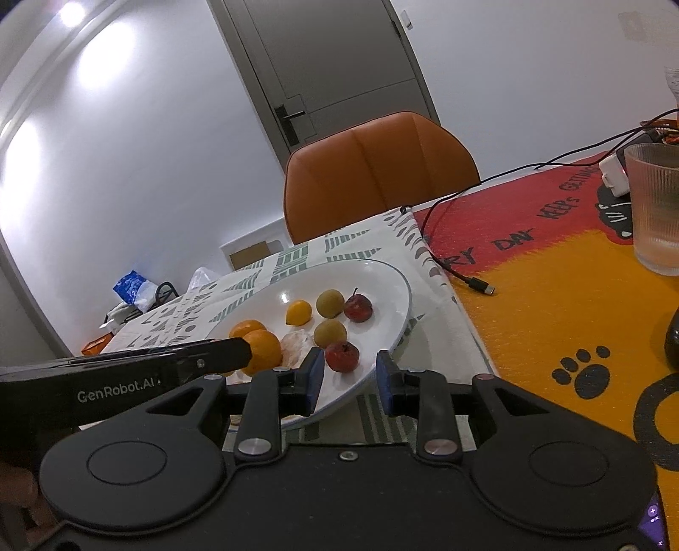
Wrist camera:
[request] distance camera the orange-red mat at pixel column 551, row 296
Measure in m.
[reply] ~0.22 m
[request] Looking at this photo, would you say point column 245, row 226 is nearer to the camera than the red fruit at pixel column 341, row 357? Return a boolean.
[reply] false
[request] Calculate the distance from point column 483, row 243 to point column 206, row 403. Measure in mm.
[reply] ~331 mm
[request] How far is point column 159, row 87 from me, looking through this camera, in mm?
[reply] ~1319 mm
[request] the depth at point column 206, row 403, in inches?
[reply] ~3 in
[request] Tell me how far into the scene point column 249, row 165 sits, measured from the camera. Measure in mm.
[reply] ~1584 mm
